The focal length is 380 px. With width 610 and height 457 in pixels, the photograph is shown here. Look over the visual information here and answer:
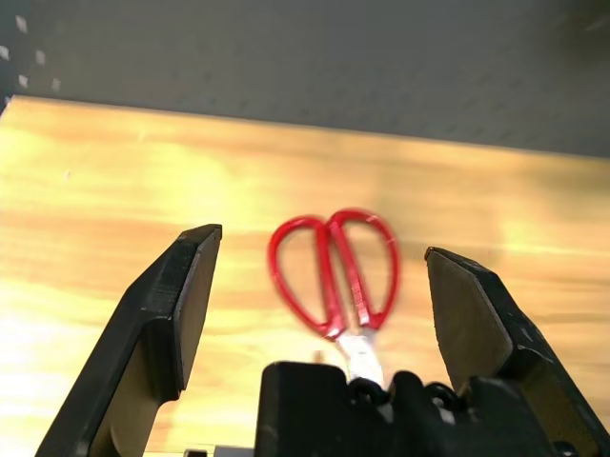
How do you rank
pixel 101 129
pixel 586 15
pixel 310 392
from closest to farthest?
pixel 310 392, pixel 586 15, pixel 101 129

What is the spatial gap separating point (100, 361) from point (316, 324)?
161mm

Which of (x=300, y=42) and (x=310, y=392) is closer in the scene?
(x=310, y=392)

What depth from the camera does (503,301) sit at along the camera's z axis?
89mm

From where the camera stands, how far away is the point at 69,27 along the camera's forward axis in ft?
0.739

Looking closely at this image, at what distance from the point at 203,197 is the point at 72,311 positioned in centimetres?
10.8

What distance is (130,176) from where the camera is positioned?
10.86 inches

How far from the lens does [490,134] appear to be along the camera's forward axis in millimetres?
306

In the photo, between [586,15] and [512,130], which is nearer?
[586,15]

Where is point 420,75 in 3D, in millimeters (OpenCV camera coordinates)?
(81, -107, 258)

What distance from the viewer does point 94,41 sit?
233mm

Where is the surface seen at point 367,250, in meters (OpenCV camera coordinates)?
(0.042, 0.013, 0.250)

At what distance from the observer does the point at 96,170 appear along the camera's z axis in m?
0.278

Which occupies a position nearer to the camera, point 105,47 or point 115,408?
point 115,408

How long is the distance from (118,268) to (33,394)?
0.262ft

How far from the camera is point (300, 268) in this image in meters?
0.243

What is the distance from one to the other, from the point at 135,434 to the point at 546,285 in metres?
0.250

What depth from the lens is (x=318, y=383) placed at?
6.2 cm

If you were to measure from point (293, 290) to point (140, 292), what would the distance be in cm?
15.5

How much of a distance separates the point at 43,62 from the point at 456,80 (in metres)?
0.278

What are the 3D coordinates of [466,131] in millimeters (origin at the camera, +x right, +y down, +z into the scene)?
(132, -81, 304)

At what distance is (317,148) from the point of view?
29.2 centimetres

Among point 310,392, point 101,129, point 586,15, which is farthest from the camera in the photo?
point 101,129
